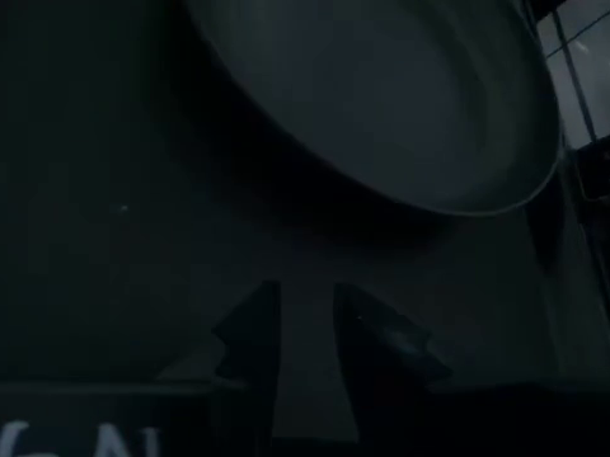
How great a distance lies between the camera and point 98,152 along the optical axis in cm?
16.3

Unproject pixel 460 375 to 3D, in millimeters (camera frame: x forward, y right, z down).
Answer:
(63, 23, 22)

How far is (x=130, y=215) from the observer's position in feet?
0.52

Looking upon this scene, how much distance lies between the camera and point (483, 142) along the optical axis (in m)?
0.28

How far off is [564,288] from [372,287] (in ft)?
0.50

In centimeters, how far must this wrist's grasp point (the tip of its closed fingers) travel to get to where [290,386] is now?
7.1

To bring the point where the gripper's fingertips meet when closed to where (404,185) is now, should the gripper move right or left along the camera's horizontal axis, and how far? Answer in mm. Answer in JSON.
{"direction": "right", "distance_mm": 53}

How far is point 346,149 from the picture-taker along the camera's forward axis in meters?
0.22

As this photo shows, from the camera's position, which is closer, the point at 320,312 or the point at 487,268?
the point at 320,312

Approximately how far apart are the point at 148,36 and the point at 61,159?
0.08m

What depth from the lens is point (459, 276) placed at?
0.766 feet

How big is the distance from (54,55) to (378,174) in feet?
0.54

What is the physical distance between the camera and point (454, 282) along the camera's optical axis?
229 millimetres

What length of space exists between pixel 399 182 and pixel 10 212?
0.18 metres

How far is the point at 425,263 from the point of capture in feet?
0.74

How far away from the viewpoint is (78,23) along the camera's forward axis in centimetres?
18.1

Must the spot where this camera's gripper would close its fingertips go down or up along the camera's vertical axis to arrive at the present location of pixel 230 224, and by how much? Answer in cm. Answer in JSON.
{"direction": "up", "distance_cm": 2.2}

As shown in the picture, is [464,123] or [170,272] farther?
[464,123]

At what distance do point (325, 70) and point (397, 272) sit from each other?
0.403 feet

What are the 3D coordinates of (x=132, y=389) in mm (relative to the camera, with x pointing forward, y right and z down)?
(34, -15, 14)

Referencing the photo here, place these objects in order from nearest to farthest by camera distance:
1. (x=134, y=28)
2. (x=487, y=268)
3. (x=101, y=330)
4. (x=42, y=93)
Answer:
(x=101, y=330)
(x=42, y=93)
(x=134, y=28)
(x=487, y=268)

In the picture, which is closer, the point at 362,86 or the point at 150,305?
the point at 150,305

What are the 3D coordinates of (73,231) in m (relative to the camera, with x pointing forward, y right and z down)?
(0.147, -0.087, 0.001)

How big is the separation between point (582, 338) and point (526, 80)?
176mm

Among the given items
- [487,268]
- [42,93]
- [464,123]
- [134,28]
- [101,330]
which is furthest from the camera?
[464,123]

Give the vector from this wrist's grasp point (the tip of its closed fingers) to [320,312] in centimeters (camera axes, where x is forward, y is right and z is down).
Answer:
(7.4, 0.5, 1.8)

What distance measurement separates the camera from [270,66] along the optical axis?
0.728 ft
